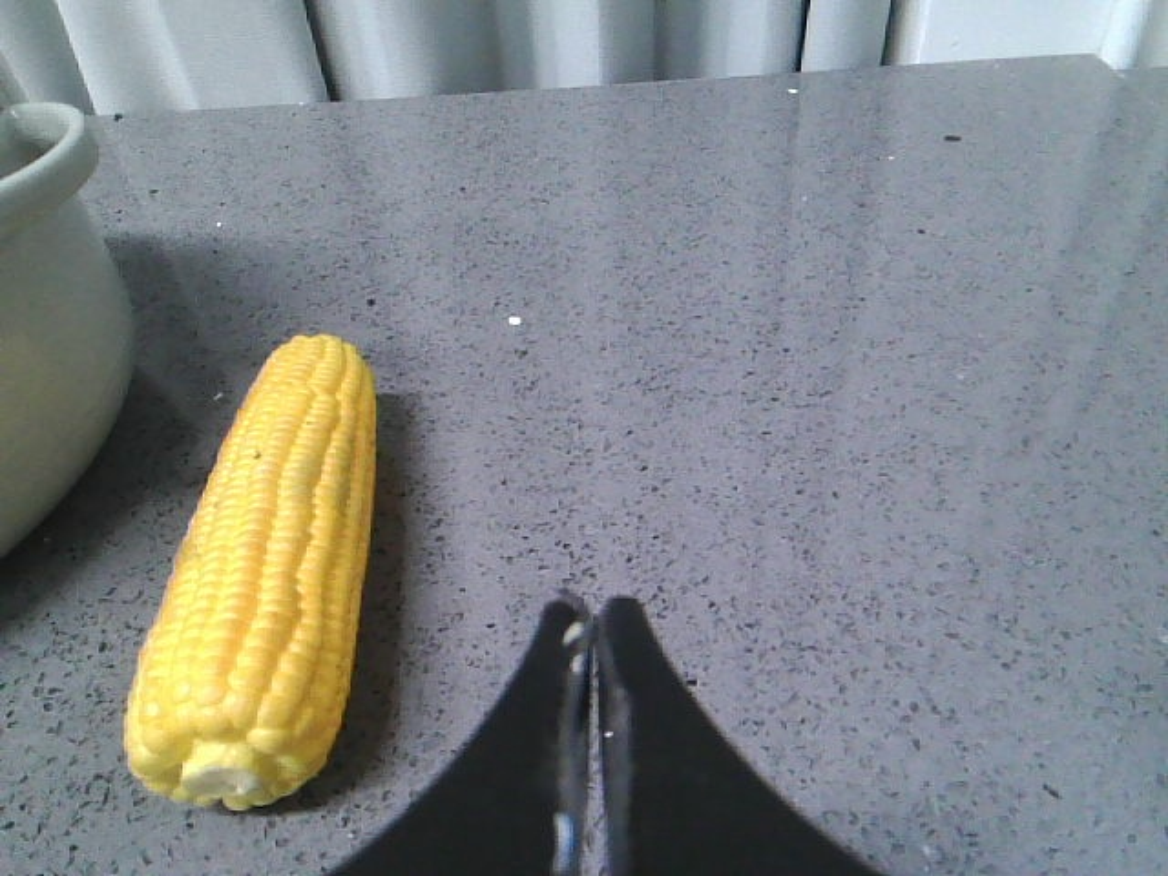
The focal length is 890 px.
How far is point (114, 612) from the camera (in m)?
0.274
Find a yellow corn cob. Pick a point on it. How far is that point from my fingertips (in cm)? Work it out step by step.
Where the fingertips would meet: at (596, 661), depth ≈ 11.7 cm
Yellow corn cob: at (245, 661), depth ≈ 20.3 cm
Ahead = object depth − fingertip depth = 20.3 − 11.7 = 8.6 cm
Right of the fingertips ≈ -7.9 cm
Down from the fingertips ≈ 2.3 cm
Distance = √(ahead² + right² + down²) = √(8.6² + (-7.9)² + 2.3²) = 11.9 cm
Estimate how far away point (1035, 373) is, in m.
0.336
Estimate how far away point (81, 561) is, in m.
0.290
